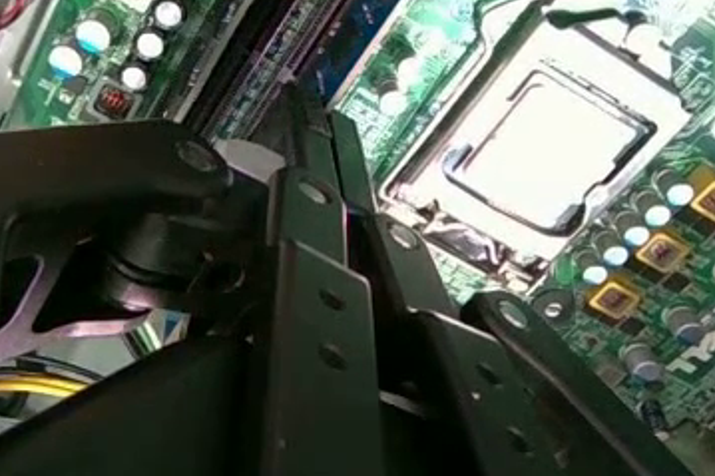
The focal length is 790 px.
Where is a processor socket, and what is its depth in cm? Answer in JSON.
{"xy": [536, 146], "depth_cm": 19.0}
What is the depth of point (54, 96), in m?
0.198
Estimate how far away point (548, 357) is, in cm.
11.4
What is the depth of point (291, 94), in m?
0.167
